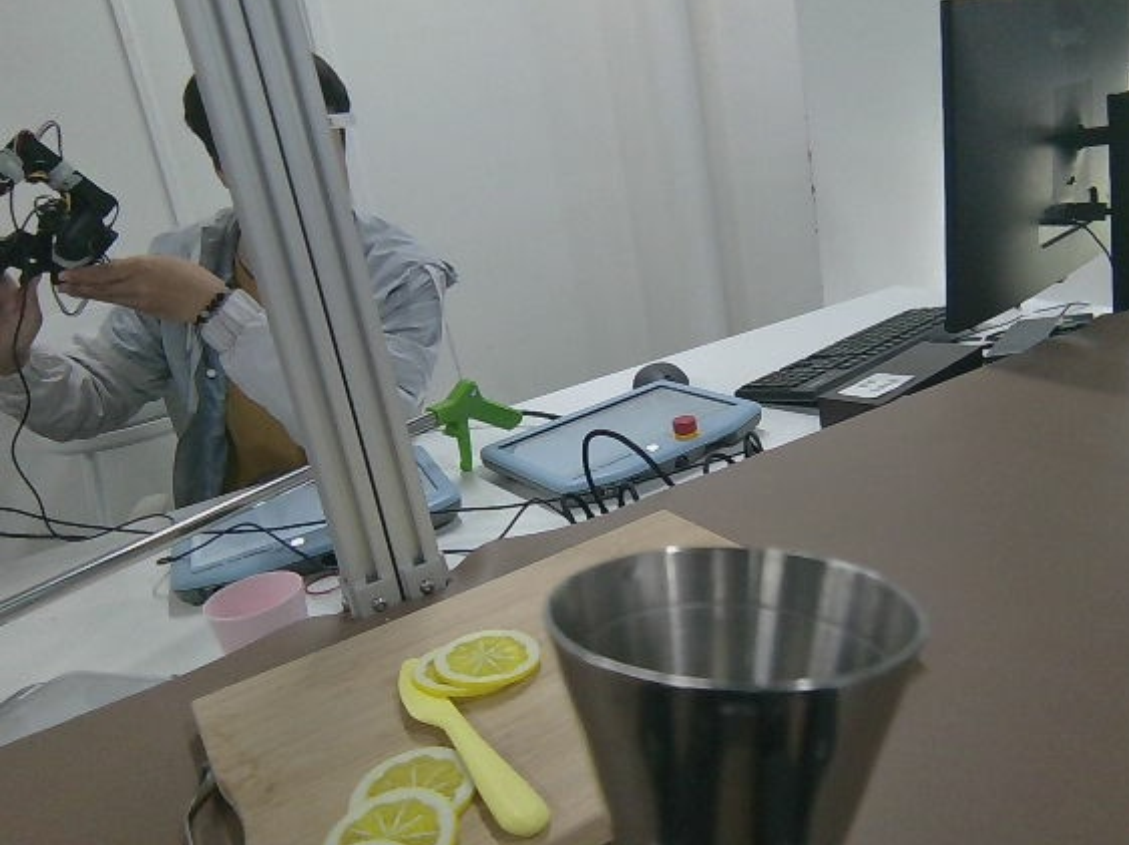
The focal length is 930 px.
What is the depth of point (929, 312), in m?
1.467
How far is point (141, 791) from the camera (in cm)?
48.4
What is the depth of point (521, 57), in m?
2.609
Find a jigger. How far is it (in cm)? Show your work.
Pixel: (738, 779)
Endpoints: (583, 729), (884, 729)
Size in the image = 884 - 583 = 301 px
Physical size ~ 3.7 cm
Distance = focal length * physical size / size in the image = 930 * 3.7 / 301 = 11.4 cm
